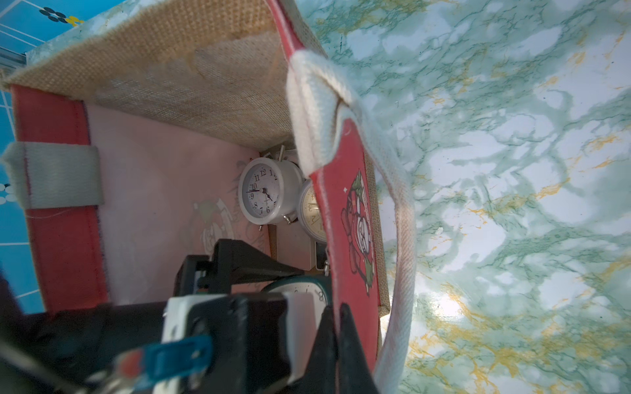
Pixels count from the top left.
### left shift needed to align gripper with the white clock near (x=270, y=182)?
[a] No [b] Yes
b

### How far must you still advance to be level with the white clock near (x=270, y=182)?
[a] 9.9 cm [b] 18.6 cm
b

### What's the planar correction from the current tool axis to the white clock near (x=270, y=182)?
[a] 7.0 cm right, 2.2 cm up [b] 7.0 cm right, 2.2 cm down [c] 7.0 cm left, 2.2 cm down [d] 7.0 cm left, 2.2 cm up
c

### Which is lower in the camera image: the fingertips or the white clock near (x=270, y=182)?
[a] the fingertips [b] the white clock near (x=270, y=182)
a

